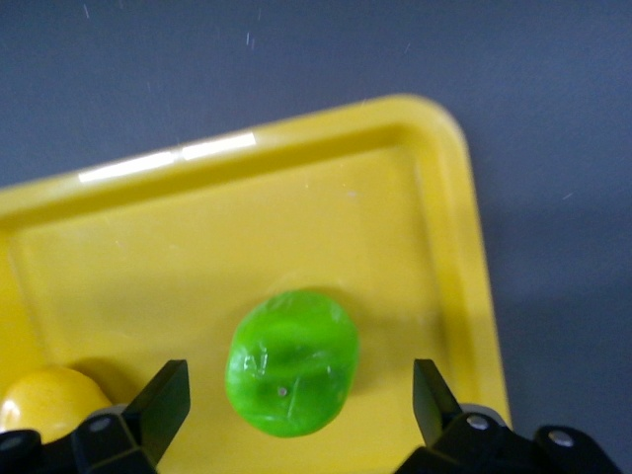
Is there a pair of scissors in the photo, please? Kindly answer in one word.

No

The tray seen at (x=296, y=227) farther than the spot seen at (x=291, y=362) by? Answer in m. A rough figure will do. Return JSON.

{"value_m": 0.06}

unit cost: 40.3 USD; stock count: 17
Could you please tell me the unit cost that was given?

The unit cost given is 40.3 USD.

Please determine how far apart the tray seen at (x=296, y=227) and the spot at pixel (x=454, y=441) are. Answer in m. A rough figure will do. Return JSON.

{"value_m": 0.16}

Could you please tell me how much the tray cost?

I'm sorry, but I can't tell the tray's price from a photo.

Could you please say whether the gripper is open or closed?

It is open.

Distance of the spot at pixel (x=325, y=252) relative to the spot seen at (x=48, y=400)? Answer in m. A rough figure will do. Return JSON.

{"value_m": 0.18}

